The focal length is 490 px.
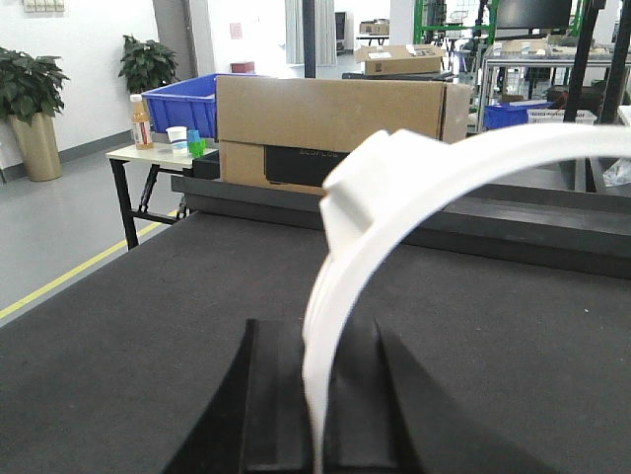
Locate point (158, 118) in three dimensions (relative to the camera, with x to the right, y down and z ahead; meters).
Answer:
(-0.650, -0.437, 2.024)

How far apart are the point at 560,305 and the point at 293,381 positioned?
761 mm

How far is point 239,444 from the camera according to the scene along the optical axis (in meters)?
0.075

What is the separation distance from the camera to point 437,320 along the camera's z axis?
2.328 ft

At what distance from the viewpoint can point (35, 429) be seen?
1.771ft

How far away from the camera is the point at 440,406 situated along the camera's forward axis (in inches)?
3.07

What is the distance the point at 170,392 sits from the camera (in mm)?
585

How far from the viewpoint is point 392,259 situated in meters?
0.891

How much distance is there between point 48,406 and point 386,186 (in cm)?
61.9

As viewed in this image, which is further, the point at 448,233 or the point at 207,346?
the point at 448,233

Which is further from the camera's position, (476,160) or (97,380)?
(97,380)

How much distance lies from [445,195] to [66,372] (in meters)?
0.665

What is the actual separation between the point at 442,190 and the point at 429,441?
39 mm

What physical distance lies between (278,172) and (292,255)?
204 mm

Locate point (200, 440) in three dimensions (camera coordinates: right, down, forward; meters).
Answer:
(-0.018, 0.033, 0.075)

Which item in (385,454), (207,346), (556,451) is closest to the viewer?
(385,454)

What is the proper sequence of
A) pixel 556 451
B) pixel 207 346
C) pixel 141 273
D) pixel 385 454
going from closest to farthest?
pixel 385 454, pixel 556 451, pixel 207 346, pixel 141 273

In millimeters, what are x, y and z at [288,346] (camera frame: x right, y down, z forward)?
(-5, 24, 97)

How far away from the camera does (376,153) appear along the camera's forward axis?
95 mm

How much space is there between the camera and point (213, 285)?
0.810 metres

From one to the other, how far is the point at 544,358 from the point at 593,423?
0.347 ft

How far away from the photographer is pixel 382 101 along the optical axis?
894 millimetres
